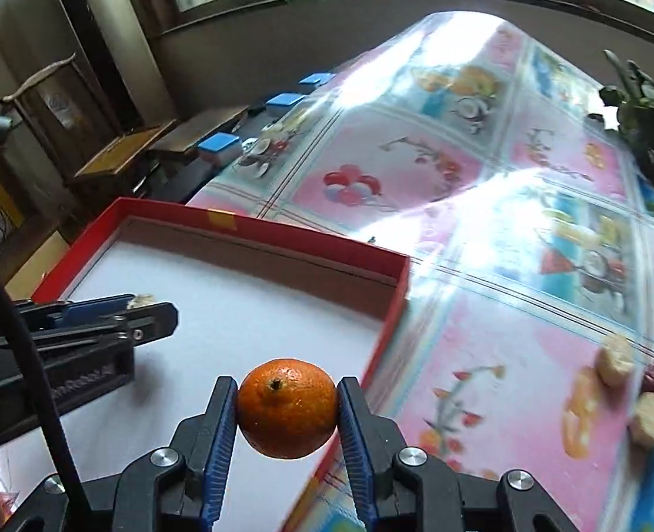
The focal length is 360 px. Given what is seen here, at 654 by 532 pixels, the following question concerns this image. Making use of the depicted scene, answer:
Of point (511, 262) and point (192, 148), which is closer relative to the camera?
point (511, 262)

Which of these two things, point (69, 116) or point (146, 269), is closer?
point (146, 269)

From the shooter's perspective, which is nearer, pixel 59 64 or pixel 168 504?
pixel 168 504

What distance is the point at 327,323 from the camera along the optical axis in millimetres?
208

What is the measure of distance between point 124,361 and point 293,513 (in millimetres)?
90

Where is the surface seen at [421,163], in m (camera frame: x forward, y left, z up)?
(0.299, -0.083, 0.089)

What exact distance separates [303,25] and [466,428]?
149.3 centimetres

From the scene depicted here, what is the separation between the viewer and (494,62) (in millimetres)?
359

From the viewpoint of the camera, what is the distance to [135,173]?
1.259m

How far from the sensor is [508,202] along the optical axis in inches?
10.55

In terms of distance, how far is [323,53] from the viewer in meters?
1.280

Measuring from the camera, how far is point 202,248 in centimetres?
26.5

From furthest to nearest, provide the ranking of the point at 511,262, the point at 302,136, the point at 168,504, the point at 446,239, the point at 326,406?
the point at 302,136 > the point at 446,239 > the point at 511,262 > the point at 326,406 > the point at 168,504

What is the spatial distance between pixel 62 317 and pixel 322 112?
29.0 centimetres

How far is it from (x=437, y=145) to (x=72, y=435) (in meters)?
0.365

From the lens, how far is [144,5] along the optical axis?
1384mm

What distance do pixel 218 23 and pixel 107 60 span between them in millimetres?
557

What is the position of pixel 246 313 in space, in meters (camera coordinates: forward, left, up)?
(0.220, 0.050, -0.029)

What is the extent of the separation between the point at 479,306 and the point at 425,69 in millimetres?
283

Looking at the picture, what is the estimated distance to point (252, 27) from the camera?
4.301 ft

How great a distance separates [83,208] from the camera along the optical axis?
1400 millimetres

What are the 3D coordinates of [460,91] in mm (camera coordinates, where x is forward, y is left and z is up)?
(335, -145, 185)

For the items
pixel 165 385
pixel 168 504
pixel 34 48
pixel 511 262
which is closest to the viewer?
pixel 168 504
